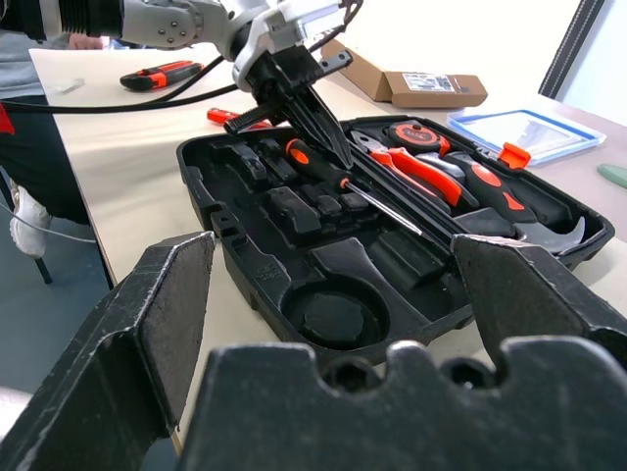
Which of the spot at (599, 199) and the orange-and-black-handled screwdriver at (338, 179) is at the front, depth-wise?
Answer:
orange-and-black-handled screwdriver at (338, 179)
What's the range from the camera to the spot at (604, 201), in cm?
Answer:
39.9
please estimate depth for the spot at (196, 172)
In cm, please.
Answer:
28.1
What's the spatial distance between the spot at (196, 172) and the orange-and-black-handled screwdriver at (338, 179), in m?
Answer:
0.107
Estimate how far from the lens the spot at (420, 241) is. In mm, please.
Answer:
262
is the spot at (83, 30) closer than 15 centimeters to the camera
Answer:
no
